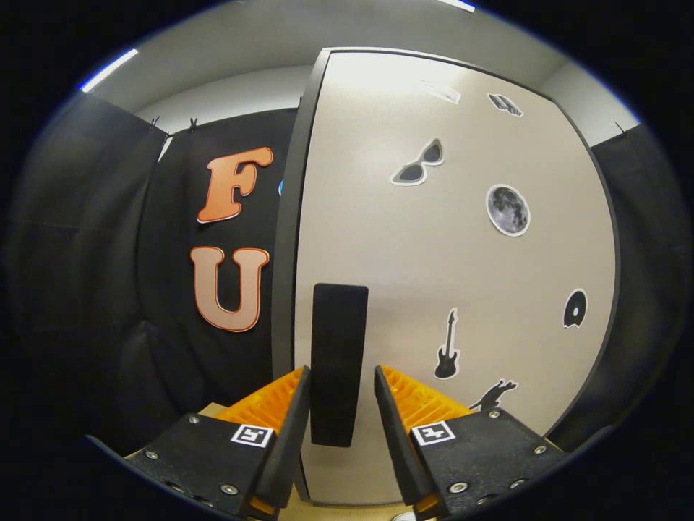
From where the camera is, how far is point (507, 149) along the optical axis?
0.15m

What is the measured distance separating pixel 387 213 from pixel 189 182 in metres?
0.54

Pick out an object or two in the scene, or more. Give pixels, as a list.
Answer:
- dark vertical handle [338, 362]
- shoe cabinet door [447, 276]

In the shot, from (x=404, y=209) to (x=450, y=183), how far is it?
0.144 feet

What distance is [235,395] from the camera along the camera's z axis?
1.358ft

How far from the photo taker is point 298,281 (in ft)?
0.52

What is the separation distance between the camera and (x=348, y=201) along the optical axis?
15.4 cm

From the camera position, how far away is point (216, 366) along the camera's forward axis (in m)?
0.43

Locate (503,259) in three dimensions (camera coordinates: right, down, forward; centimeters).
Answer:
(11.2, -0.2, 14.3)

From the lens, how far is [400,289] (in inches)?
5.82

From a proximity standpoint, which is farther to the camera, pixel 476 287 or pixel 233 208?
pixel 233 208

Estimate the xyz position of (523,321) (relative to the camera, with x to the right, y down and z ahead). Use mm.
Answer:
(137, 52, 141)

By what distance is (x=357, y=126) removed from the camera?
0.525ft

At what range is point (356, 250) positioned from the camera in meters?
0.15

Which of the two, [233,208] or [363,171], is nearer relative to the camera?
[363,171]

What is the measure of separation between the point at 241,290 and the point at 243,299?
23mm

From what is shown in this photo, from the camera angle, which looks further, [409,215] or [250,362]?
[250,362]

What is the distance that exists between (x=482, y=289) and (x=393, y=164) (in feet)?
0.39
